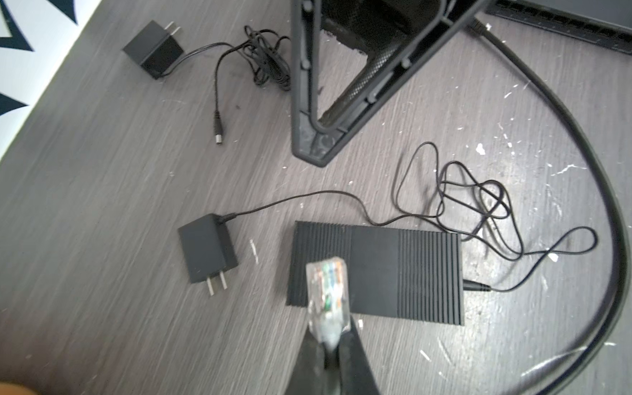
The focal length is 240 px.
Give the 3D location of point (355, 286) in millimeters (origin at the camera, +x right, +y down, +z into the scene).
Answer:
(33, 67, 195)

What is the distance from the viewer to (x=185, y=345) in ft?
0.757

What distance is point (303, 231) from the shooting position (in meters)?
0.211

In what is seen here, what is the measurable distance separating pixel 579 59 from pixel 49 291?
1.944ft

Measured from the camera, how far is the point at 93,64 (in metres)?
0.322

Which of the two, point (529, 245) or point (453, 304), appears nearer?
point (453, 304)

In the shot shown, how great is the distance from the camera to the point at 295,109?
89 millimetres

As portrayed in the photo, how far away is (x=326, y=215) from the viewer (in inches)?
9.36

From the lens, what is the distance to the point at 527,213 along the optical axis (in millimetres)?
213

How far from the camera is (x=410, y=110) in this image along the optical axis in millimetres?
249

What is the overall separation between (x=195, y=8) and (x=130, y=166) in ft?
0.686

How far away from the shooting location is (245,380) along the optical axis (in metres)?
0.217

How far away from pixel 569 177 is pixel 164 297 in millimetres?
403

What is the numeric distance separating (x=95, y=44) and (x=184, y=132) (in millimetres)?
192

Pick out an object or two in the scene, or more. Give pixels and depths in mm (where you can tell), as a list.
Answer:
- clear plug (326, 296)
- power adapter (207, 248): 221 mm
- thicker black cable (622, 239)
- table (88, 210): 276 mm
- ribbed black box (376, 273): 195 mm

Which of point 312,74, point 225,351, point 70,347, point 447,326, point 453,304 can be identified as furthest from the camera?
point 70,347

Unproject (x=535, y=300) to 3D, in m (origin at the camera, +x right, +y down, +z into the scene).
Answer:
(0.189, 0.083, 0.198)

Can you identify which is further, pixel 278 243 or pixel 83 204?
pixel 83 204
